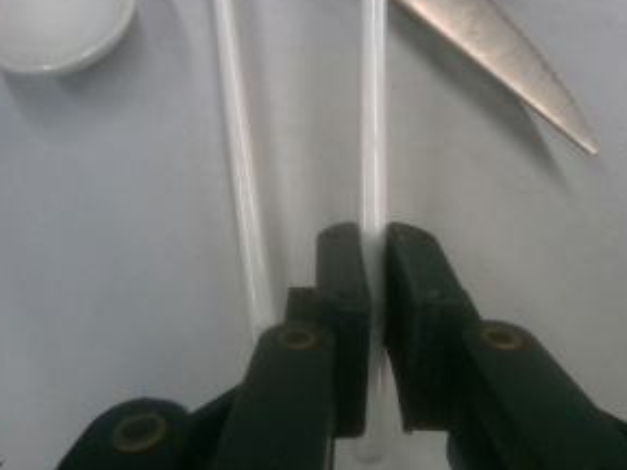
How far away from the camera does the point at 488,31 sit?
0.13 metres

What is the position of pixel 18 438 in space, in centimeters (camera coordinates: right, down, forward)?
(-7.9, 5.4, 12.9)

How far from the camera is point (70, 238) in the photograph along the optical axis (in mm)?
137

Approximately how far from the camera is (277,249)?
0.440 feet

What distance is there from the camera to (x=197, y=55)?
14.5 cm

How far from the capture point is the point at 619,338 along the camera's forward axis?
12.6 cm

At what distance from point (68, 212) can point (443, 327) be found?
11.4 centimetres

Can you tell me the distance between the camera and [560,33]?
0.461 ft

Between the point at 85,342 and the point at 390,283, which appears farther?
the point at 85,342

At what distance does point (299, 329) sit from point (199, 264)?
0.07 m

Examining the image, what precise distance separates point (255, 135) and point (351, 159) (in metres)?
0.03

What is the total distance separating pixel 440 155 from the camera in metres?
0.14

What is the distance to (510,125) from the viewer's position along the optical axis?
0.14 metres

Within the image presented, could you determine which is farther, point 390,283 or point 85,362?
point 85,362

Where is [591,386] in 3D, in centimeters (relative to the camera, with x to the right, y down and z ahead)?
(7.5, 4.1, 12.4)

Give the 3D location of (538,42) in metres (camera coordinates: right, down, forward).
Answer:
(0.069, -0.059, 0.140)

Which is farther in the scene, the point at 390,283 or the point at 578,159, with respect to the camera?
the point at 578,159

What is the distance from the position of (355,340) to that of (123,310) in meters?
0.09

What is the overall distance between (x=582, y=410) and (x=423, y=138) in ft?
0.32

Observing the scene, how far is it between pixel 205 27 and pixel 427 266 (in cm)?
10.9

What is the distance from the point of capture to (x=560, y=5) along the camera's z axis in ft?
0.47
